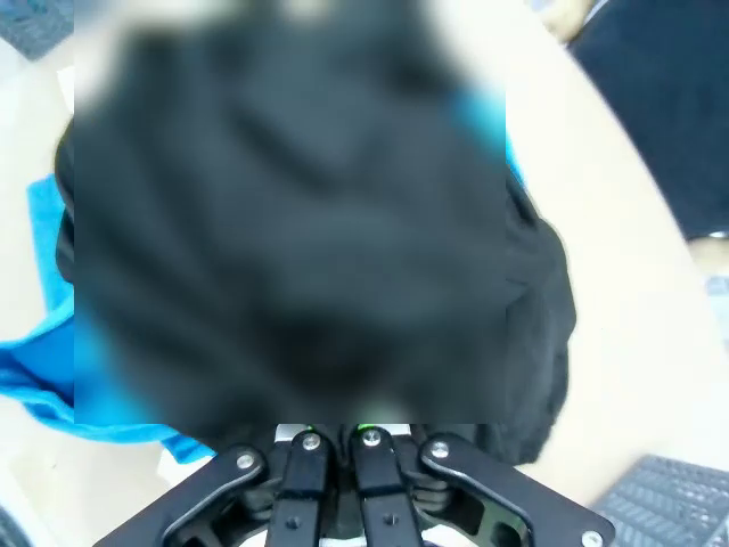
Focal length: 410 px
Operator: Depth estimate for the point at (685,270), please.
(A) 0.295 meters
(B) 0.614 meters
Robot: A
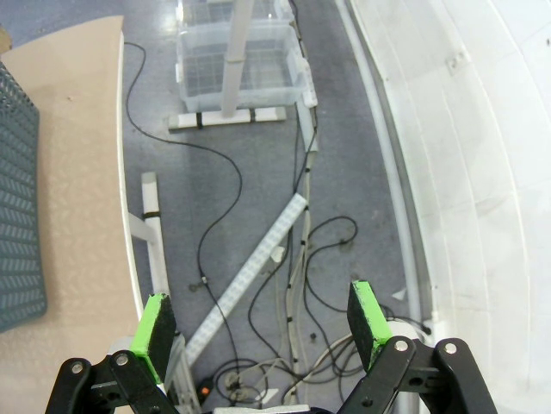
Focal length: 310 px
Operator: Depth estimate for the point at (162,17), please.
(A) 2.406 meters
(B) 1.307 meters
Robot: B
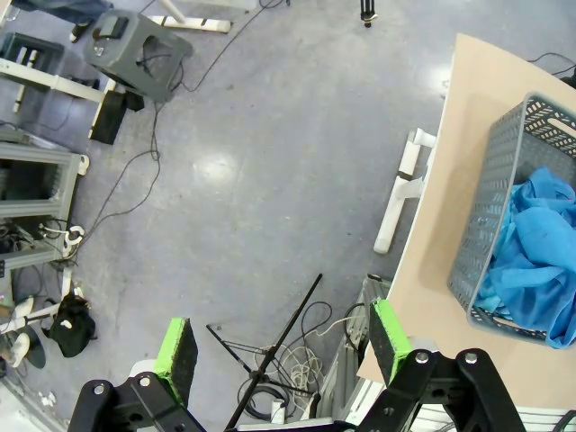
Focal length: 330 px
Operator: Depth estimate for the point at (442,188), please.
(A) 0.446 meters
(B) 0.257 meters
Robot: A
